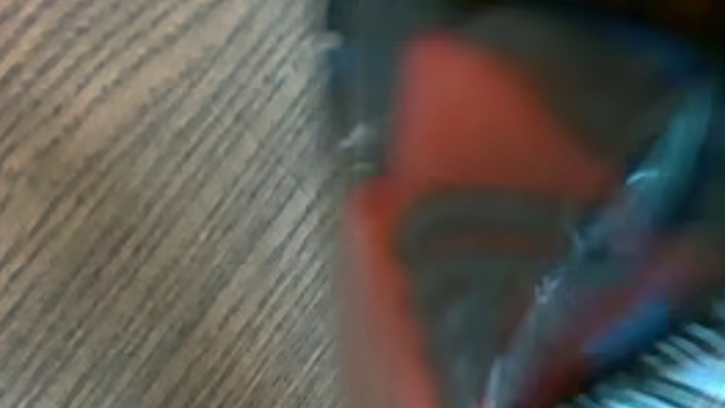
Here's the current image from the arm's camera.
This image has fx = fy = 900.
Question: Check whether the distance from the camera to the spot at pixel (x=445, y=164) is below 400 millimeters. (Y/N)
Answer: Y

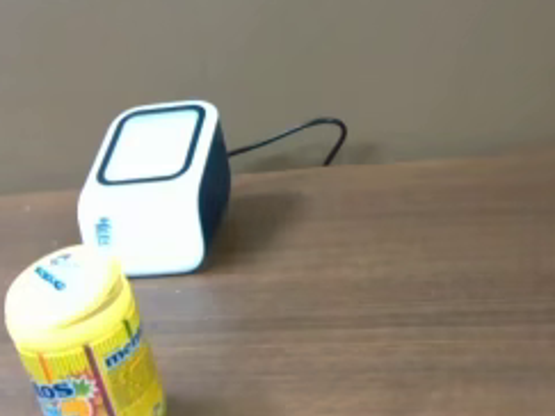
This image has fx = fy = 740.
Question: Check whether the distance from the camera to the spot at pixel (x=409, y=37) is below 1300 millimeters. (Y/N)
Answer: Y

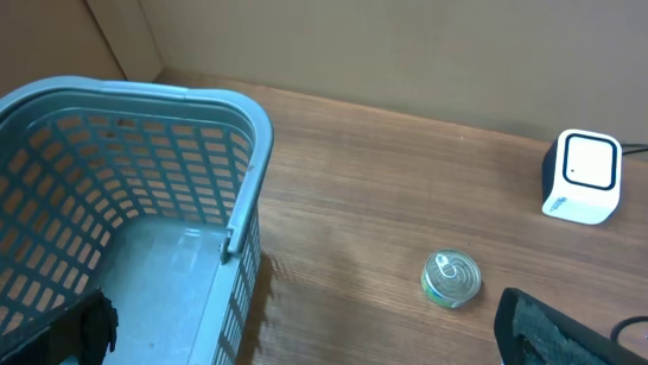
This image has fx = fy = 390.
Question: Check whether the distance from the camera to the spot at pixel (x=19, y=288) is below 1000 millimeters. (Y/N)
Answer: Y

